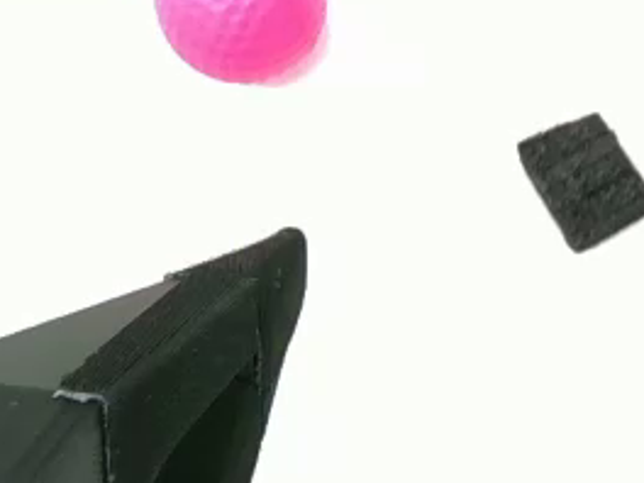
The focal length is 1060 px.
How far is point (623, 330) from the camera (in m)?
0.27
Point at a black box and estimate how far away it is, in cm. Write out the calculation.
Location: (591, 184)
Edge pixels: (556, 128), (618, 231)
Apparent size = √((618 − 556)² + (231 − 128)²) = 120 px
Actual size ≈ 3.0 cm
Depth = focal length × actual size / apparent size = 1060 × 3.0 / 120 = 26.5 cm
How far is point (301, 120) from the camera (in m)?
0.28
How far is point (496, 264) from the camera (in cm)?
27.4
